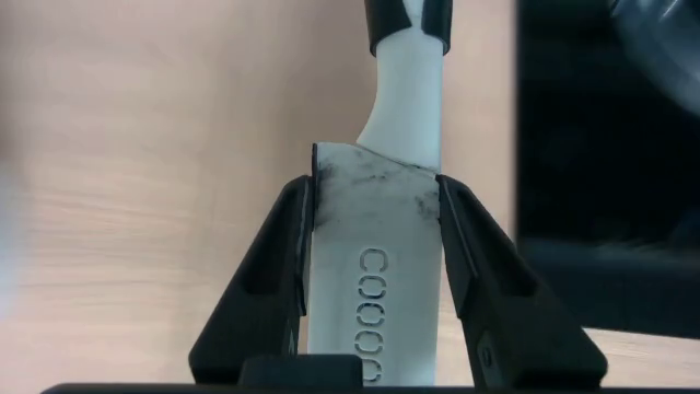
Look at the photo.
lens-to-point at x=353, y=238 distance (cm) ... 12.6
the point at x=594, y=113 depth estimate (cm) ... 26.1
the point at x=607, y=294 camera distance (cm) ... 23.4
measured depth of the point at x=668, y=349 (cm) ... 22.7
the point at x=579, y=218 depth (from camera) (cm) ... 24.4
